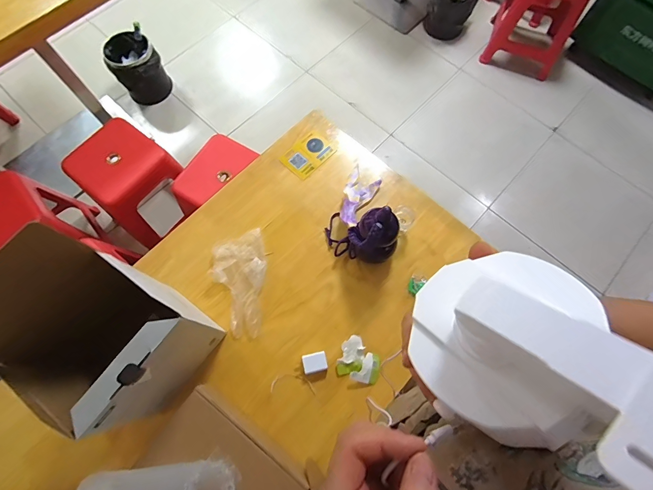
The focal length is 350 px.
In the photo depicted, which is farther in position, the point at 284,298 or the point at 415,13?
the point at 415,13

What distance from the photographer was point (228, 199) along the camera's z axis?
2.755ft

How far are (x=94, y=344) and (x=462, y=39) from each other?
253.5cm

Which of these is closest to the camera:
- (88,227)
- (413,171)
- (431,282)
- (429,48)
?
(431,282)

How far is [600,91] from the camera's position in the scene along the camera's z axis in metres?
2.059

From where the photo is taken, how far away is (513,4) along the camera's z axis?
2.095 m

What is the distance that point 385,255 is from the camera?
741 mm

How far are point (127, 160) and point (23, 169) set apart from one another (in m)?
0.948

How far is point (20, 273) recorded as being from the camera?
55.3 centimetres

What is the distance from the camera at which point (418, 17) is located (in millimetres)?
2248

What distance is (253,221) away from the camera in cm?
80.8

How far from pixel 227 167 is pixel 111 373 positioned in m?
0.864

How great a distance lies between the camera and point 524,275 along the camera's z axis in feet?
0.821

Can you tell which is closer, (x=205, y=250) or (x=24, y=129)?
(x=205, y=250)

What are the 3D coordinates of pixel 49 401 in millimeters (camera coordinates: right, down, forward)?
(-394, 222, 497)

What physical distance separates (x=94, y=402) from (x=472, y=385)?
477 mm

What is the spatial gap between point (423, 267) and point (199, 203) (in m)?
0.780

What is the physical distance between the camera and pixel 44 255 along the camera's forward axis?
59.7 cm

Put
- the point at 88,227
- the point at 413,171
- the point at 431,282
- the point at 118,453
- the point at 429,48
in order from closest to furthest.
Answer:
the point at 431,282 < the point at 118,453 < the point at 88,227 < the point at 413,171 < the point at 429,48

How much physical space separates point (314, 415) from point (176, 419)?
0.819 feet

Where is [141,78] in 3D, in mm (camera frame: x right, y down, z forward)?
(-954, -857, 1801)

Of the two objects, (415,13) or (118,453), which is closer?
(118,453)

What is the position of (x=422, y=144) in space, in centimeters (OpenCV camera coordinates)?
(57.1, -59.8, 207.3)
